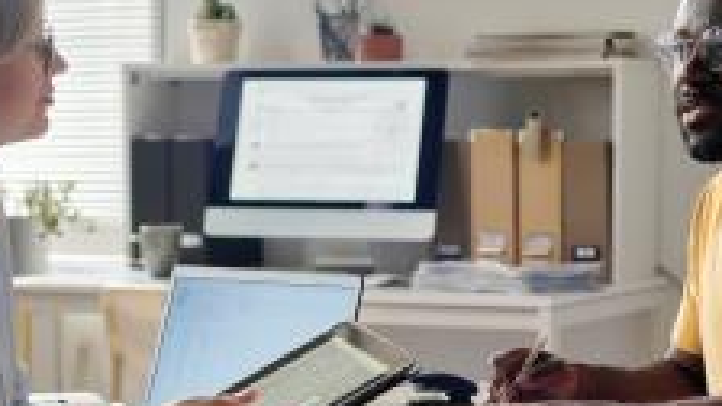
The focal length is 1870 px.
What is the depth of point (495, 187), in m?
4.48
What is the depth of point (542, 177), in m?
4.45
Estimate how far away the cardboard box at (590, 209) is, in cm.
443.4
